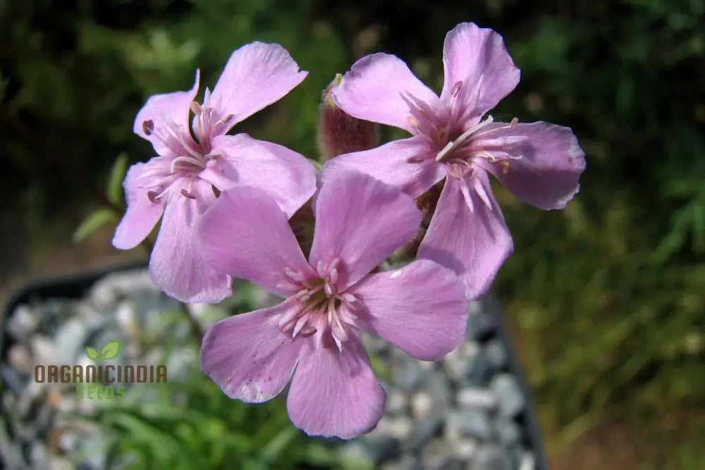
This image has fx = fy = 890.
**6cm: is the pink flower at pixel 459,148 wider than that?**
nope

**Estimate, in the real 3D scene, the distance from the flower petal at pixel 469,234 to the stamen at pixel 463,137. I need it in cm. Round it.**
1cm

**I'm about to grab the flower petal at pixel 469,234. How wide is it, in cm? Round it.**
1cm

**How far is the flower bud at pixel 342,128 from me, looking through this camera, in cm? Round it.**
10cm

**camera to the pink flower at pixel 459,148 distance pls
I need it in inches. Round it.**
4in

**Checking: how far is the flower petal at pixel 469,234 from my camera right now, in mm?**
88mm

